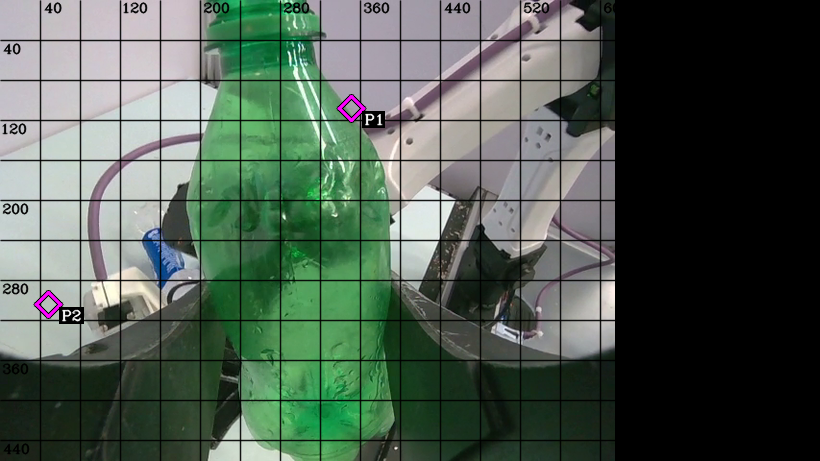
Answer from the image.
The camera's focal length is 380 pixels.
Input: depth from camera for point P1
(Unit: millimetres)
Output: 845
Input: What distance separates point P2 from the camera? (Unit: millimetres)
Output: 462
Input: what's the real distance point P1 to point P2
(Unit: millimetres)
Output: 678
